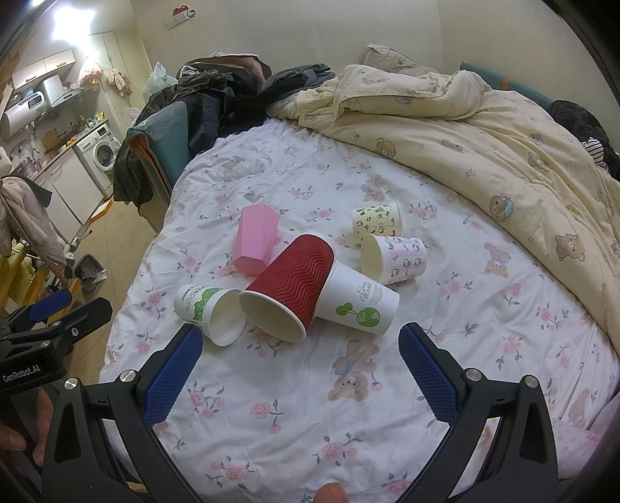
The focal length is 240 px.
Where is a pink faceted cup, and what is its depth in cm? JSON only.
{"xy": [255, 240], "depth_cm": 33.4}
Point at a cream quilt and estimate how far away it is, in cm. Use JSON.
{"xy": [484, 128], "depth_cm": 43.0}
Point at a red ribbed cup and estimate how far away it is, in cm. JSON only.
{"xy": [291, 282], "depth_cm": 25.1}
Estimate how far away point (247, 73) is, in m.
0.94
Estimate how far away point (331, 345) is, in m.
0.26
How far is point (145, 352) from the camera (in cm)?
28.0
